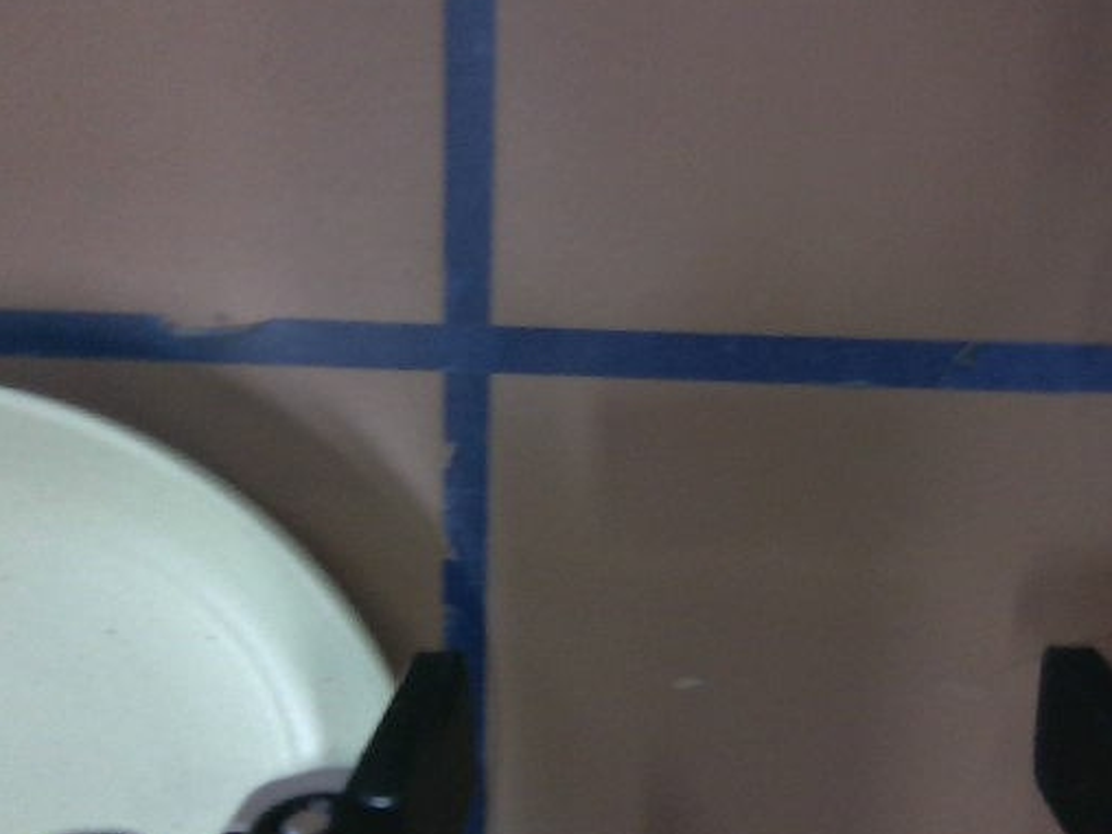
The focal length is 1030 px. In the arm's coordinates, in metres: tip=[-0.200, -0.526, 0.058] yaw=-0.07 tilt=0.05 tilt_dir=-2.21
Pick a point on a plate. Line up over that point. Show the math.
Plate: at (163, 659)
Spot straight below the gripper: (746, 555)
Offset right in the picture ≈ -0.127 m
Offset up in the picture ≈ -0.022 m
Picture right, in the arm's axes = (cos(yaw), sin(yaw)) = (cos(-0.07), sin(-0.07)) = (0.998, -0.070)
Picture up, in the arm's axes = (-sin(yaw), cos(yaw)) = (0.070, 0.998)
Move = offset right * picture right + offset up * picture up = -0.127 * (0.998, -0.070) + (-0.022) * (0.070, 0.998) = (-0.128, -0.013) m
Goal = tip + move = (-0.200, -0.526) + (-0.128, -0.013) = (-0.328, -0.539) m
Distance to move = sqrt((-0.128)^2 + (-0.013)^2) = 0.129 m
Already lined up (within 0.02 m)? 0.129 >= 0.02, so no
